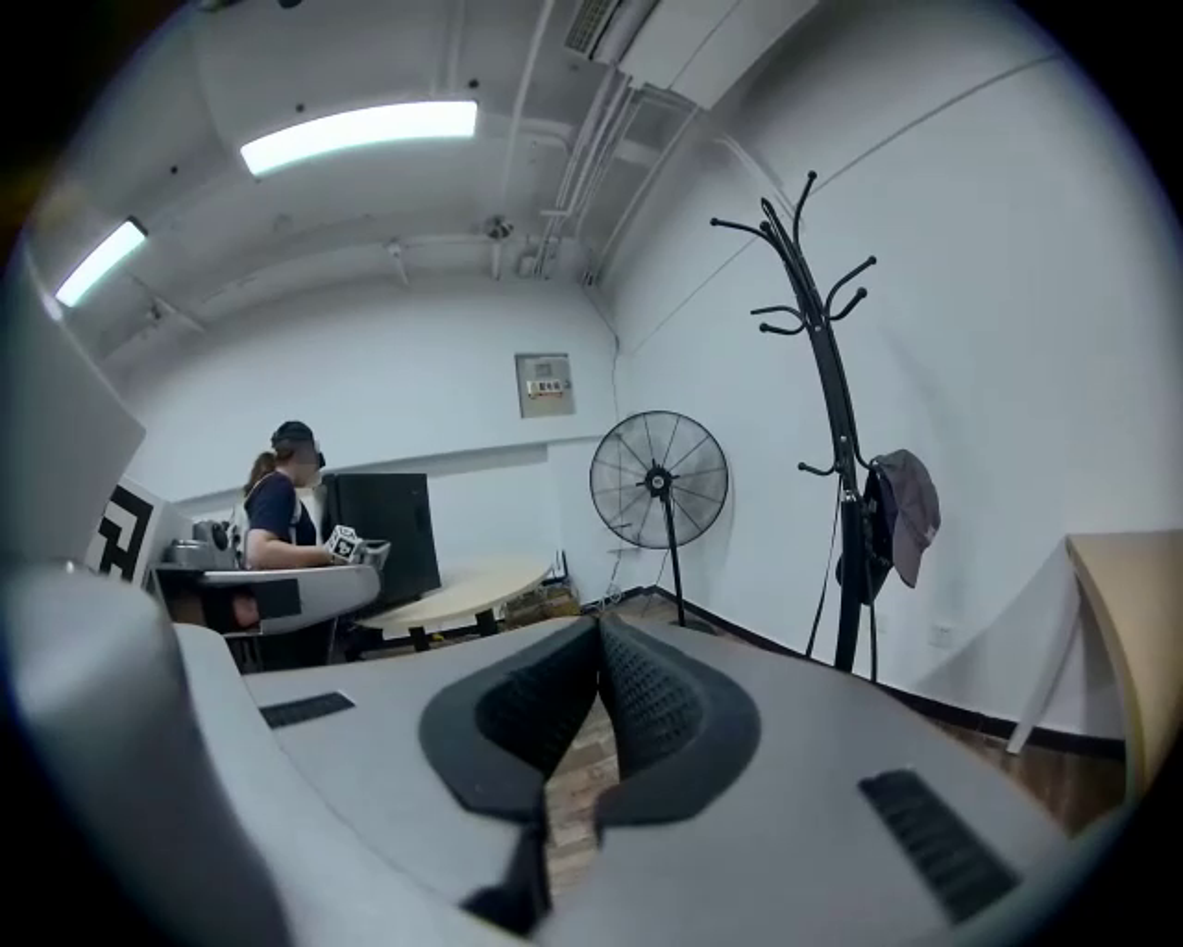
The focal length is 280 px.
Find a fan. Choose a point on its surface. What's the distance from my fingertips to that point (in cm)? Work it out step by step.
Where the fingertips would meet: pixel (574, 612), depth ≈ 10.7 cm
Fan: pixel (658, 468), depth ≈ 175.3 cm
Forward = object depth − fingertip depth = 175.3 − 10.7 = 164.6 cm
Right of the fingertips ≈ 42.8 cm
Down from the fingertips ≈ -12.6 cm
Total distance = √(forward² + right² + down²) = √(164.6² + 42.8² + (-12.6)²) = 170.5 cm
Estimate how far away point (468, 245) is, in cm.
208.9
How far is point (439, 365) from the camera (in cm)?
231.4
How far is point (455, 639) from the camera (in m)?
2.252
